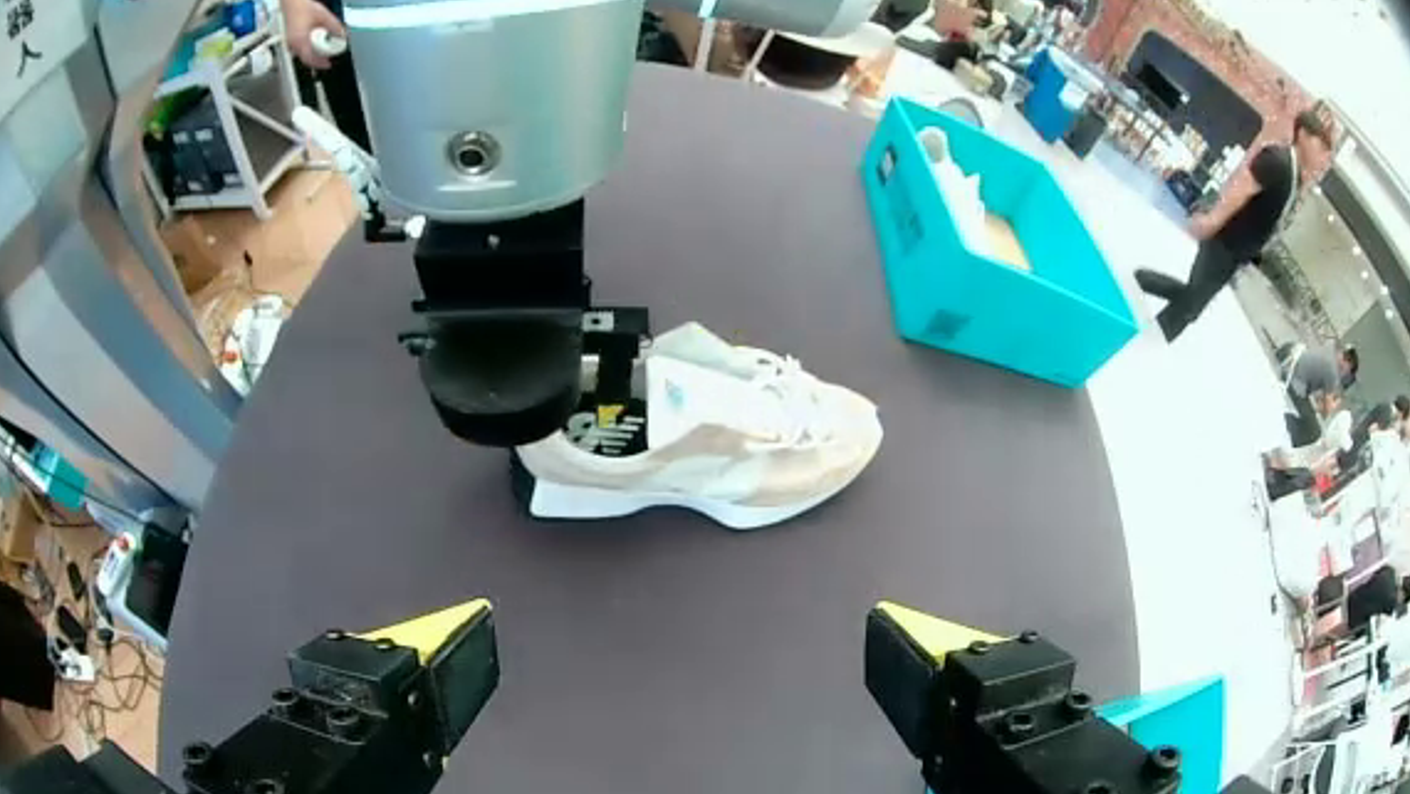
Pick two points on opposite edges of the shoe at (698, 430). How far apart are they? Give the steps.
Real span ≈ 12.7 cm
Edges: (694, 508), (704, 328)
Apparent span = √((704 - 694)² + (508 - 328)²) = 180 px
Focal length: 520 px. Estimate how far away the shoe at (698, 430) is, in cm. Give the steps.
Depth = focal length × real span / apparent span = 520 × 12.7 / 180 = 36.7 cm
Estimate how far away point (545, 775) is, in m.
0.284
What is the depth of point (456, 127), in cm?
12.1
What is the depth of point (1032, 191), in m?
0.653
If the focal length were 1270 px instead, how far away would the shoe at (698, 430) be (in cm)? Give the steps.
Depth = focal length × real span / apparent span = 1270 × 12.7 / 180 = 89.6 cm
